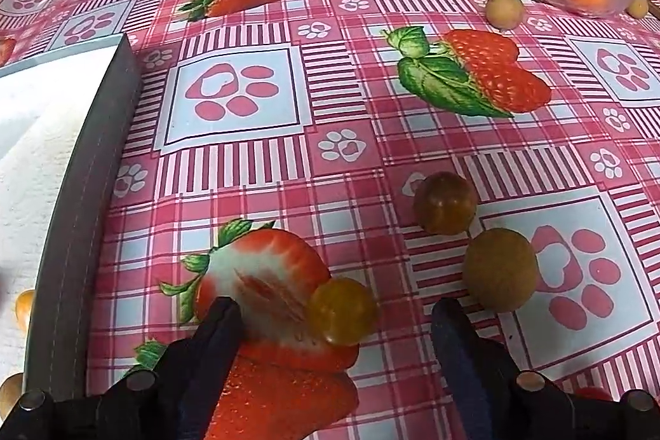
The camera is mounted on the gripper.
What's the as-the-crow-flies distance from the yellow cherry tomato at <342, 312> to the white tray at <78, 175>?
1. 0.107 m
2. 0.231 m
1.
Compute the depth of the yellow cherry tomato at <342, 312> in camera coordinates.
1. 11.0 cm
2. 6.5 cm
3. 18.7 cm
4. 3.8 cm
1.
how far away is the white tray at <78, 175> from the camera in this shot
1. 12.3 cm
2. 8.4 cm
1.
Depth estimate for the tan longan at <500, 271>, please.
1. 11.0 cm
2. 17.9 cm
1.
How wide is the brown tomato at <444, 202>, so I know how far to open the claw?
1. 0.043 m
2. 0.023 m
2.
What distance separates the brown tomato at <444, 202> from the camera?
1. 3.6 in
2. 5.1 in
2.
